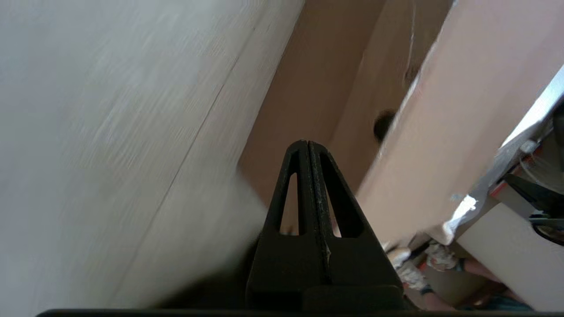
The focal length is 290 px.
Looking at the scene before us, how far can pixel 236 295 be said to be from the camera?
0.47 metres

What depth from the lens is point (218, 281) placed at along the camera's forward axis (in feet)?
1.63

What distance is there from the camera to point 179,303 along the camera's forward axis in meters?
0.45

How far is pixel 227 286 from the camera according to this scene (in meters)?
0.49
